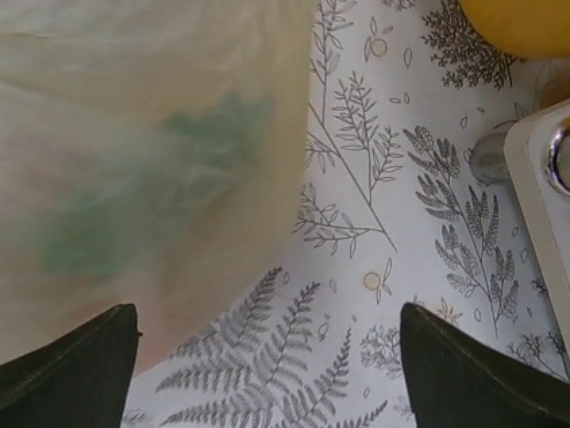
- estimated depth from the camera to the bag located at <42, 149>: 22.3 cm
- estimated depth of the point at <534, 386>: 8.7 cm
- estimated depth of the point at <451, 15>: 24.6 cm
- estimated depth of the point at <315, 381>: 25.7 cm
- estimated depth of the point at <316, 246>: 25.0 cm
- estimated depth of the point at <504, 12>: 20.6 cm
